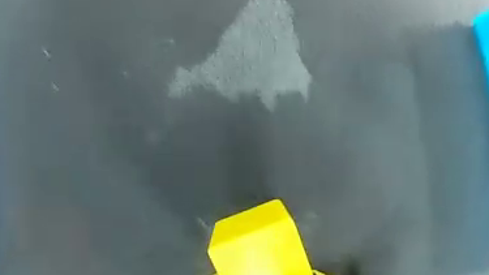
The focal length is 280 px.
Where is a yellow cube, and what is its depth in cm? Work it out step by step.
Position in the image: (254, 250)
Edge pixels: (218, 273), (301, 242)
Span in pixels = √((301 − 218)² + (273 − 242)²) = 89 px
True span ≈ 3.1 cm
Depth = focal length × true span / span in pixels = 280 × 3.1 / 89 = 9.8 cm
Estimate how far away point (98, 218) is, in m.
0.116
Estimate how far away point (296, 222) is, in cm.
13.4
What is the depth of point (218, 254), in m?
0.090
